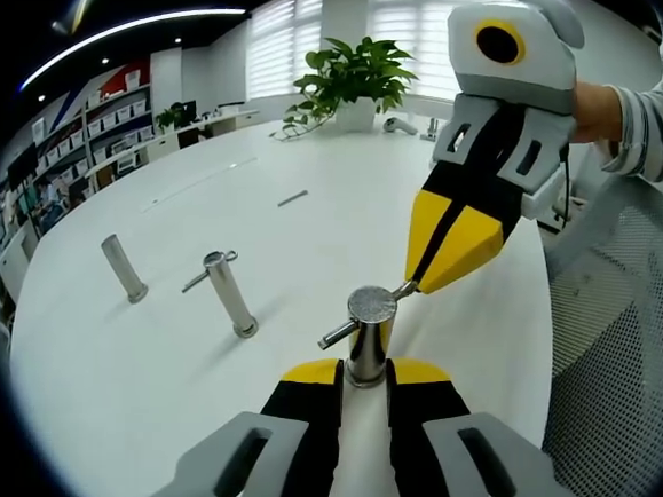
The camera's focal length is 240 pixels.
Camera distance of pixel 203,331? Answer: 15.5 centimetres
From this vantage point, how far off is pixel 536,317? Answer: 14.3 centimetres
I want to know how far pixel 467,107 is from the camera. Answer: 11.6 centimetres
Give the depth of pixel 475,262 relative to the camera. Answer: 9.5 centimetres
